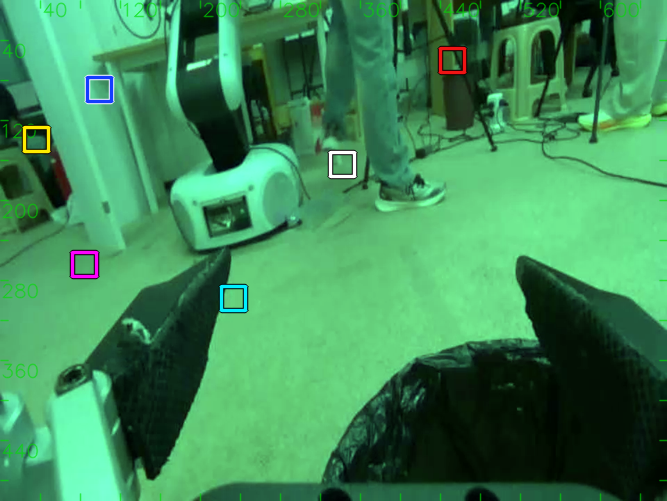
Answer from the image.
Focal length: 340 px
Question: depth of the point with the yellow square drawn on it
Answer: 2.66 meters

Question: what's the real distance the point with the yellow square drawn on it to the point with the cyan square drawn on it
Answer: 2.77 meters

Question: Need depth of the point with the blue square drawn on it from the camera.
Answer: 1.76 meters

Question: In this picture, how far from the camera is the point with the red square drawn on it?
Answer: 2.27 meters

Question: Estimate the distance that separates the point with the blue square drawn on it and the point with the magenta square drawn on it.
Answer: 0.72 meters

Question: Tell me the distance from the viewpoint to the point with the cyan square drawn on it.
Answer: 0.99 meters

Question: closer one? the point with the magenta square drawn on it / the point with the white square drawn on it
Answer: The point with the magenta square drawn on it

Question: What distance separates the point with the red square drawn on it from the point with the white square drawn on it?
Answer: 1.00 meters

